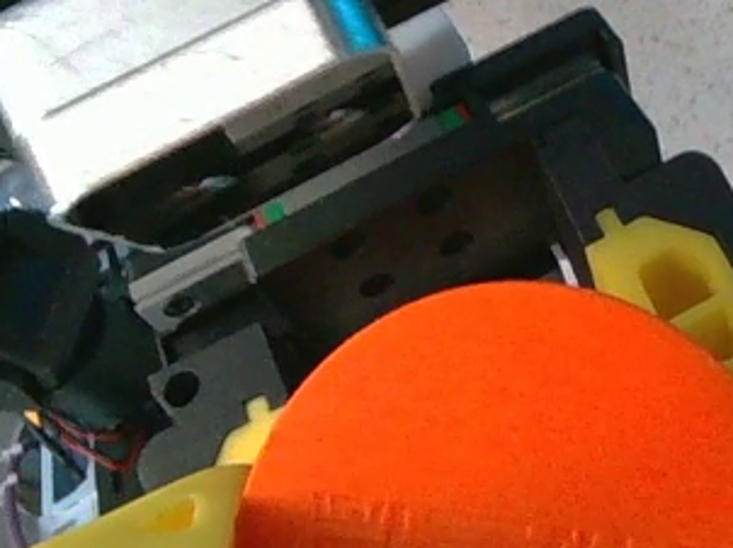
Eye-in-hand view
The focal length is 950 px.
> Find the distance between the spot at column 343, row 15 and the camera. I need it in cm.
roughly 10.2 cm
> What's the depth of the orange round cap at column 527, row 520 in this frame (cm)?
roughly 7.5 cm
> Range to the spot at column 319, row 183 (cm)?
roughly 16.3 cm
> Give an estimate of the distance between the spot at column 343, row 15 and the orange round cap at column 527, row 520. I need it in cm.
roughly 5.6 cm
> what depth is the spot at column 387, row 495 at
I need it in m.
roughly 0.078 m
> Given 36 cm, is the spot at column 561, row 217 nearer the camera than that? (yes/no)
yes
